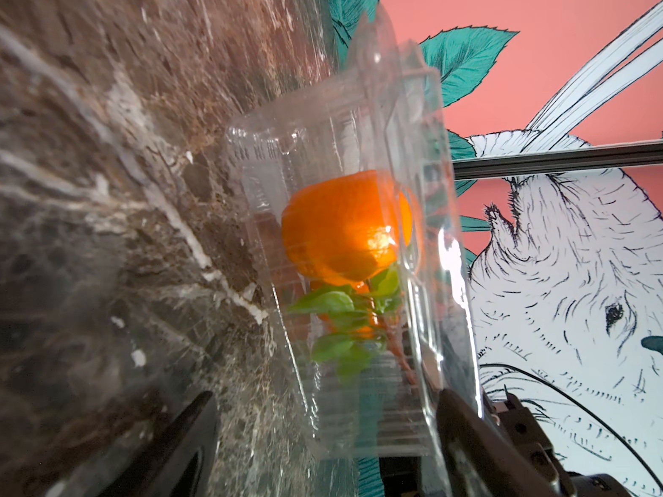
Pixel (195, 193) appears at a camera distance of 0.105 meters.
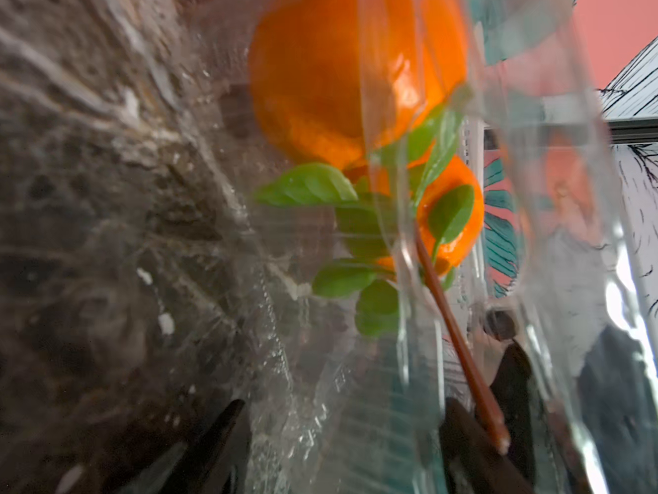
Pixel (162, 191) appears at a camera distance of 0.077 meters.
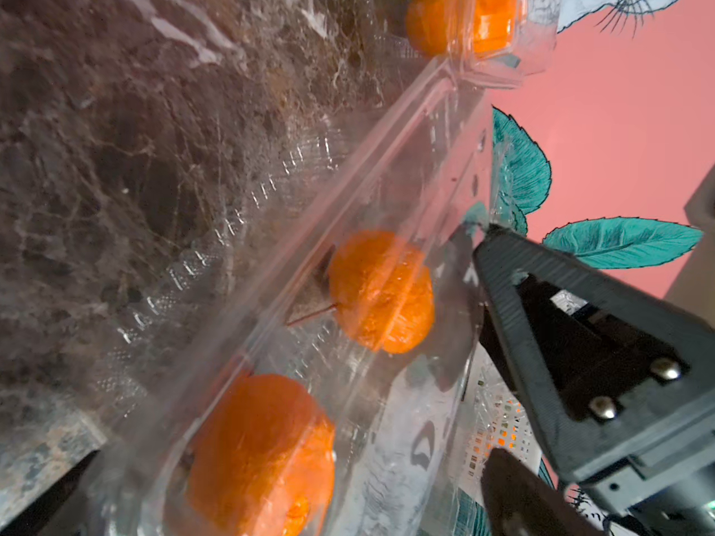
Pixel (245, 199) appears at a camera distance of 0.144 meters.
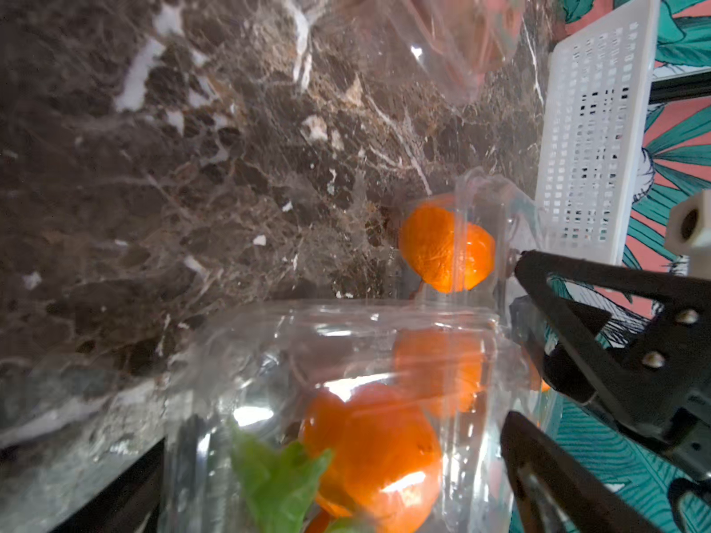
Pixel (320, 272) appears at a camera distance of 0.160 meters.
